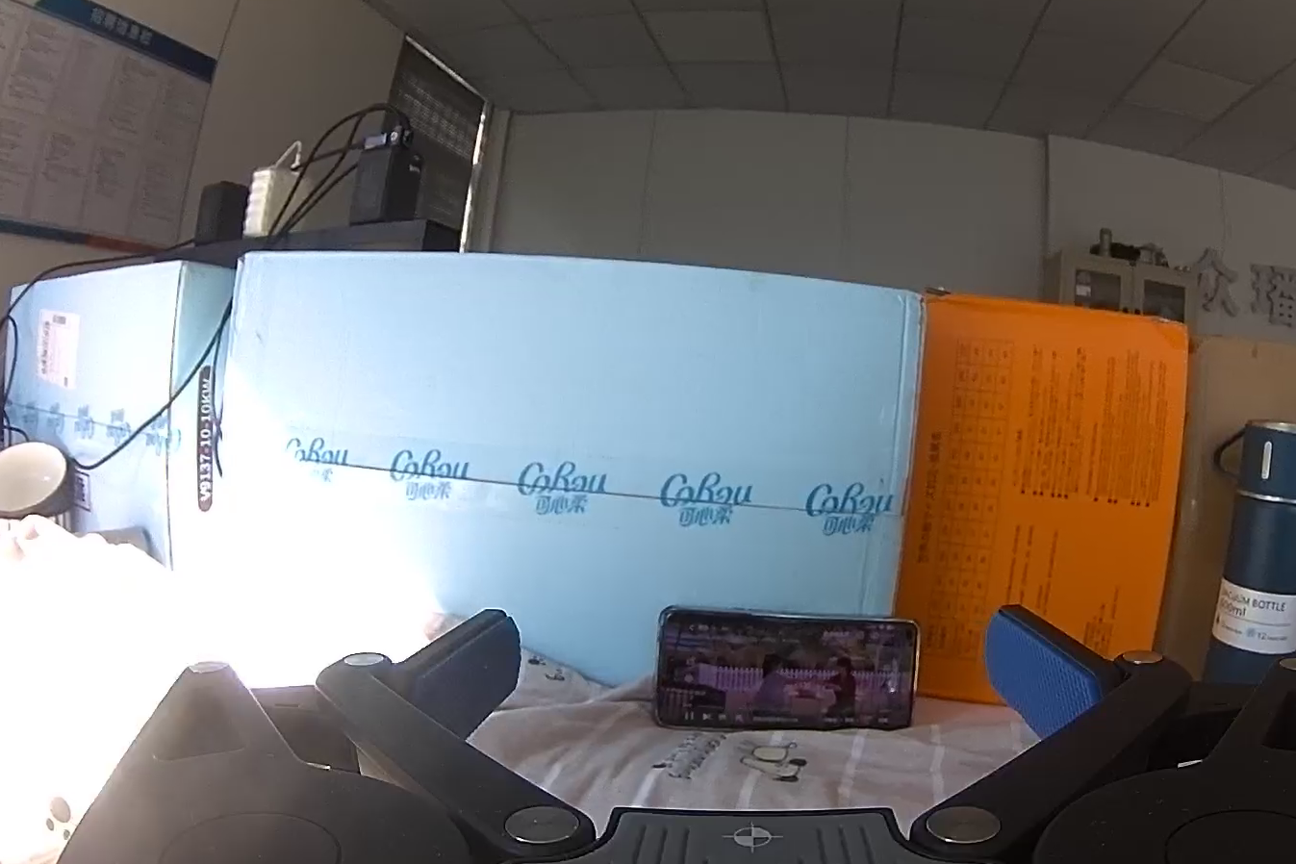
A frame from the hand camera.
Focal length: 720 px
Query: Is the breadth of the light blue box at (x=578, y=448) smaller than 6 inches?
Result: No
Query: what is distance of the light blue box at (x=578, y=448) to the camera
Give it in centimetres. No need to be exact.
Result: 42 centimetres.
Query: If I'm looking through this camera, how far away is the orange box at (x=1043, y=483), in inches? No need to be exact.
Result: The depth is 18 inches.
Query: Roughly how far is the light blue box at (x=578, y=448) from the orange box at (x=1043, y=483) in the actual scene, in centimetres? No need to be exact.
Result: Approximately 31 centimetres.
